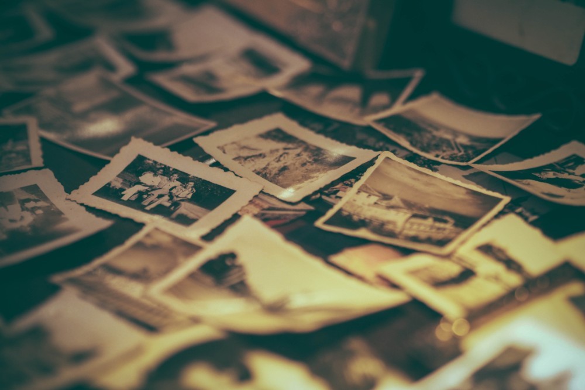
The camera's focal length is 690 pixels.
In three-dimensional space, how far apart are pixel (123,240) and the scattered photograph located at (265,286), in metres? It comes to 0.070 metres.
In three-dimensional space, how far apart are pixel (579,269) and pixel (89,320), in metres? It comes to 0.196 metres.
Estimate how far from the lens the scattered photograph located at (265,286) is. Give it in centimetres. About 27.2 centimetres from the camera.
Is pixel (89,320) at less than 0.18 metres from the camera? no
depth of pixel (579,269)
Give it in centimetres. Depth: 28.0 centimetres.
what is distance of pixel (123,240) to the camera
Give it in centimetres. 29.7 centimetres.
